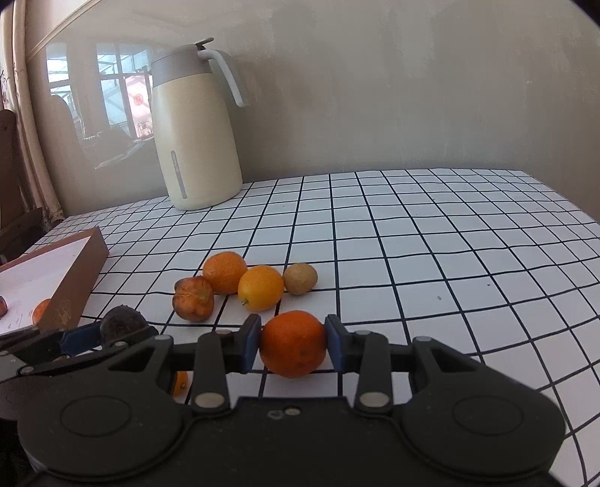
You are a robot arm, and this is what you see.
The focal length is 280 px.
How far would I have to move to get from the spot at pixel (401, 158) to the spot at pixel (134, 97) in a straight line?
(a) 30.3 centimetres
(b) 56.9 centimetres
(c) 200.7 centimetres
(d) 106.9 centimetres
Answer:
b
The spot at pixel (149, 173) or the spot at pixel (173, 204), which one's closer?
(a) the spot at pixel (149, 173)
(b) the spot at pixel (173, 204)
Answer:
b
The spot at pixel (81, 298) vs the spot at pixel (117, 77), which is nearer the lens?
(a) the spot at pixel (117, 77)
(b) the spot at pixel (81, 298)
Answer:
b
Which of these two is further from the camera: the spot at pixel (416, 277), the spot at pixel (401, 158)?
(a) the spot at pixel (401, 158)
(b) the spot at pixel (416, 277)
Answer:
a
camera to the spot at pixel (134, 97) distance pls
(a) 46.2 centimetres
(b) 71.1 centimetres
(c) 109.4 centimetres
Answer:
a
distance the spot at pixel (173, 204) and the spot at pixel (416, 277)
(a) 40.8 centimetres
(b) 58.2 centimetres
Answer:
a
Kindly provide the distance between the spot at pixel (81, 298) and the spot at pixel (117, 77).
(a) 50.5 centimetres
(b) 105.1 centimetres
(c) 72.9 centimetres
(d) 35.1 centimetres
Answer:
a
